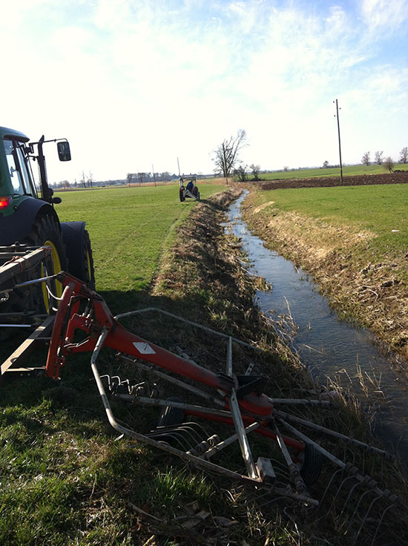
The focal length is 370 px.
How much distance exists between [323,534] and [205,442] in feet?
4.35

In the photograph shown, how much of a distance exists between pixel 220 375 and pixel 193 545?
151 centimetres

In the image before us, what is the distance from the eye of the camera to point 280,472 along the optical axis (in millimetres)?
3994

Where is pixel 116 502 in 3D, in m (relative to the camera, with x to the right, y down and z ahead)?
(-0.76, 1.99, 3.16)

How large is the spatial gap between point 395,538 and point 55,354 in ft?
12.2

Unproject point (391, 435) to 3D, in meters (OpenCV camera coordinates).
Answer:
(2.53, 2.20, 4.95)

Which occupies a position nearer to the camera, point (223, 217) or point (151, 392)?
point (151, 392)

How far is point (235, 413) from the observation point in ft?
11.7

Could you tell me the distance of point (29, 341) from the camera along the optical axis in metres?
4.52

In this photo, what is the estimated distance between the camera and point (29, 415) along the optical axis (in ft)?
13.9

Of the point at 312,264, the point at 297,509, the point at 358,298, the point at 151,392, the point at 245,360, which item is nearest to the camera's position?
the point at 297,509

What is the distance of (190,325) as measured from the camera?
24.0 ft

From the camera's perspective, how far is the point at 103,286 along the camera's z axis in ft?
30.7

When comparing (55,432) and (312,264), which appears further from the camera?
(312,264)

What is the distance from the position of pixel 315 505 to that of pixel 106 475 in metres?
1.95

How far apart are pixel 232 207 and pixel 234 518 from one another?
35693 mm

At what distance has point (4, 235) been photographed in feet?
17.8

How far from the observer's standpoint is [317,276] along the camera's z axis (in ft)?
39.8

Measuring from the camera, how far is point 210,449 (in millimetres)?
3393

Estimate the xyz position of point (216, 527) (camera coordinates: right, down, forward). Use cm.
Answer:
(10, 217, 312)

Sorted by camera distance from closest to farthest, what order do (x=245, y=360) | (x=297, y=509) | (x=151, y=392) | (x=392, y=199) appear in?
(x=297, y=509)
(x=151, y=392)
(x=245, y=360)
(x=392, y=199)

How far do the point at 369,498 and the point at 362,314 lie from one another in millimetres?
5465
